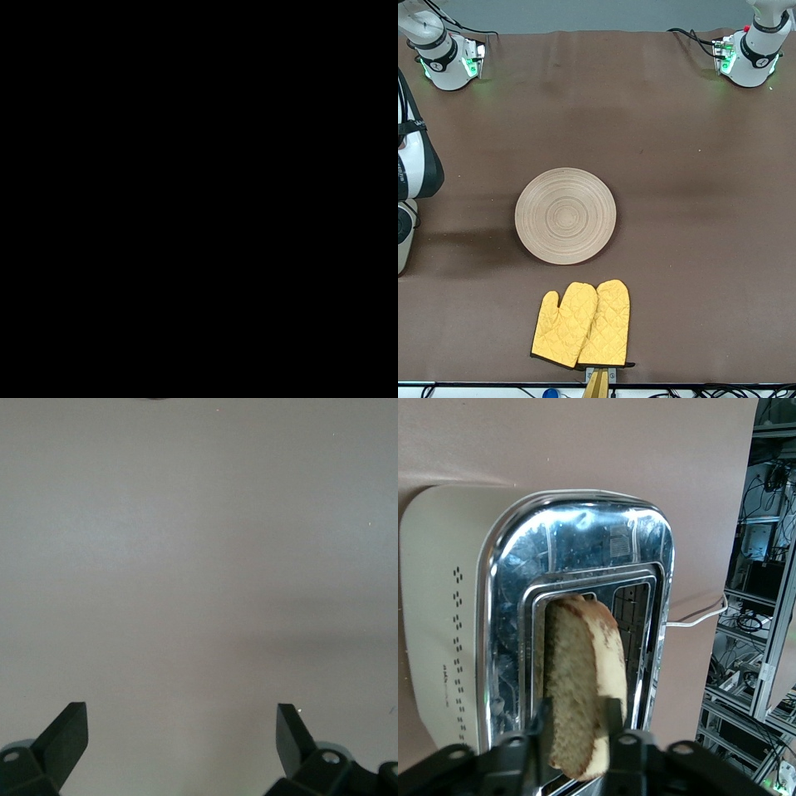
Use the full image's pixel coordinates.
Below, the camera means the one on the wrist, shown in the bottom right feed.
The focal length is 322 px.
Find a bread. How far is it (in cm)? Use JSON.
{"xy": [583, 687], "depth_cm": 16.1}
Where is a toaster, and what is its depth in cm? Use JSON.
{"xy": [459, 623], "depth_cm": 17.2}
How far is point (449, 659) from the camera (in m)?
0.19
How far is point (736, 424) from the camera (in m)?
0.58
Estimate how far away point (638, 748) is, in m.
0.11
